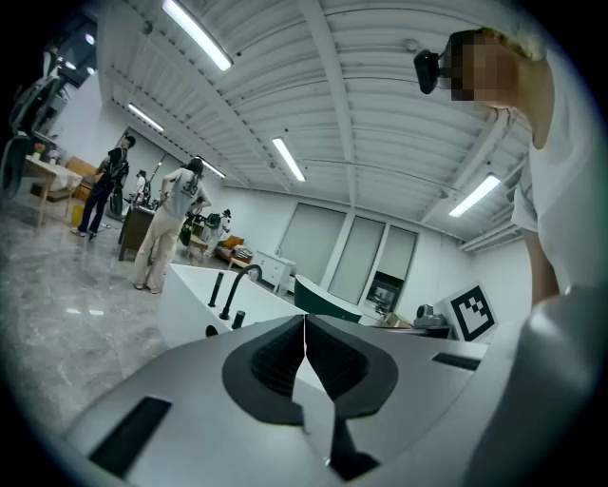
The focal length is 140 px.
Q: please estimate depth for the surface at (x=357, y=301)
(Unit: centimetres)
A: 318
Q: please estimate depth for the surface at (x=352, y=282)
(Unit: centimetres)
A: 332
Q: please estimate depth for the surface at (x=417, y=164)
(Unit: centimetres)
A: 169
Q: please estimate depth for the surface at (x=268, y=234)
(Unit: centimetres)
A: 438
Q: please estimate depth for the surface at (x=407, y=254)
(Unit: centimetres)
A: 304
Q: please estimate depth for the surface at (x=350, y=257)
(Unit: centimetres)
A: 347
